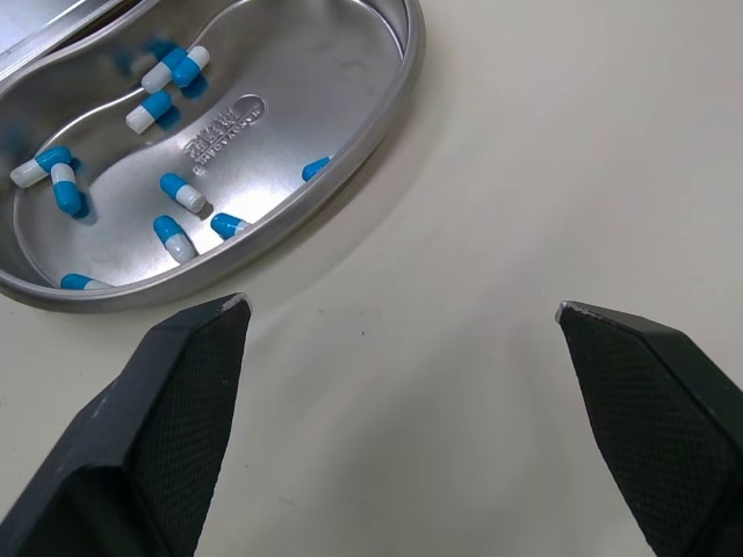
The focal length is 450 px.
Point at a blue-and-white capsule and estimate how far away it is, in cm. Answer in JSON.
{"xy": [37, 168], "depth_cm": 16.7}
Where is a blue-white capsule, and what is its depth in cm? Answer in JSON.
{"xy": [174, 185], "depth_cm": 16.3}
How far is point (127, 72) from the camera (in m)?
0.178
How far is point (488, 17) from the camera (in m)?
0.181
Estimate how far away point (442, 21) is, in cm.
18.3
